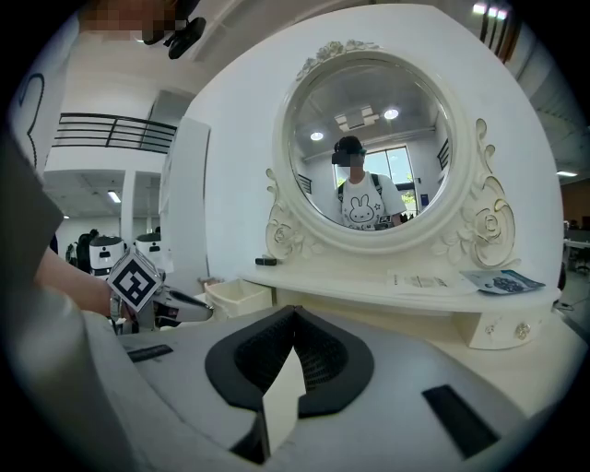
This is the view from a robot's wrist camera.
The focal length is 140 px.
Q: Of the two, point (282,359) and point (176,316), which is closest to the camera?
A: point (282,359)
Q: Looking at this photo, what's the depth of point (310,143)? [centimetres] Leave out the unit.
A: 39.2
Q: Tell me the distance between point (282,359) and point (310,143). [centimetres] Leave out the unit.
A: 49.7
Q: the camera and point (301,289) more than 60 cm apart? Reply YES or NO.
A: NO.
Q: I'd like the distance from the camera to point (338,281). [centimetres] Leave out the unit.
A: 28.1
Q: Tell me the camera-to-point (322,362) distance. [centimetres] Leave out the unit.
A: 6.8
